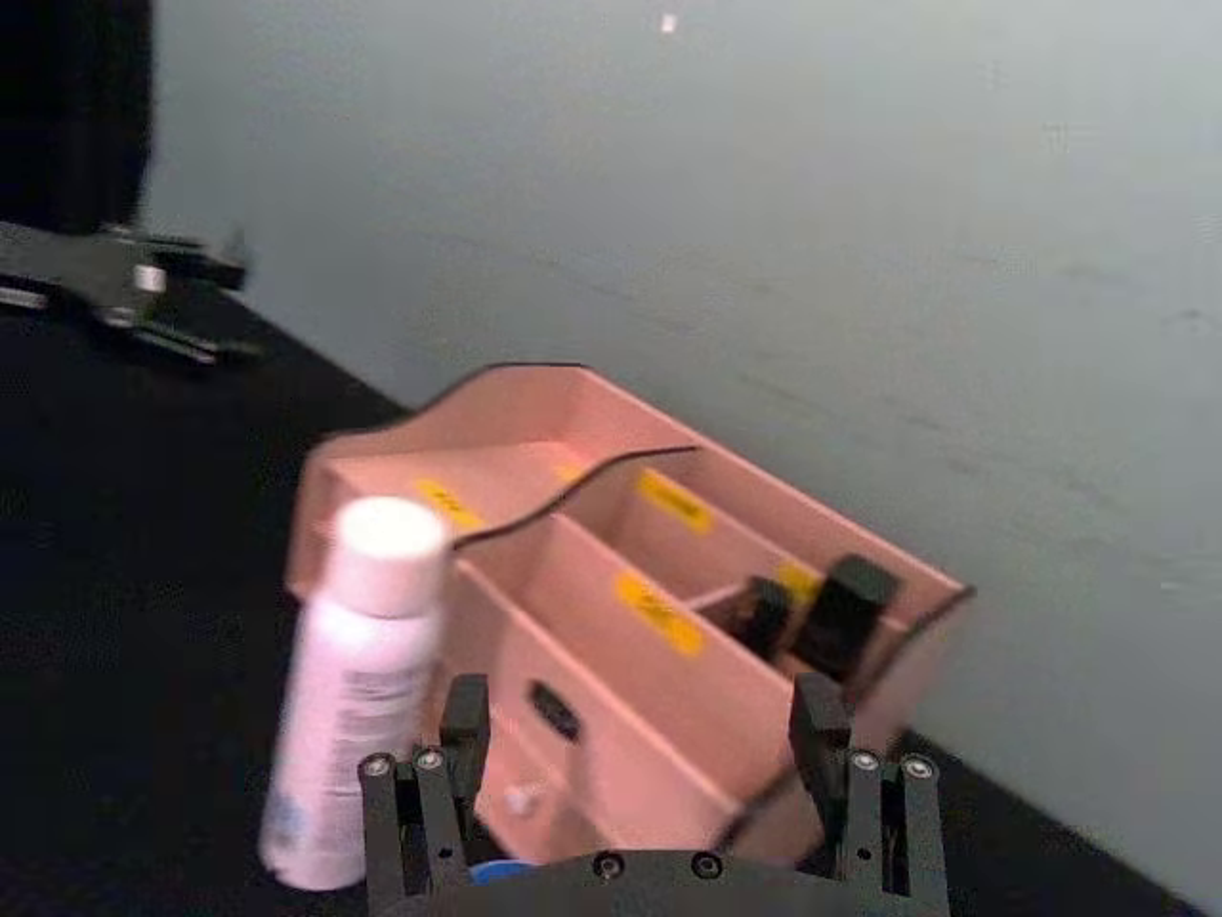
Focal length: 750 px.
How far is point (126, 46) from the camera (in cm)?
85.1
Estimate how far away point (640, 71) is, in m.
0.528
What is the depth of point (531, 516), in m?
0.362
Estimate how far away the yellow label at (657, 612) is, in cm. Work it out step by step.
Actual size ≈ 5.0 cm
Opposite edges: (618, 577), (700, 651)
Apparent size = √((700 - 618)² + (651 - 577)²) = 110 px
Depth = focal length · actual size / apparent size = 750 · 5.0 / 110 = 34.1 cm
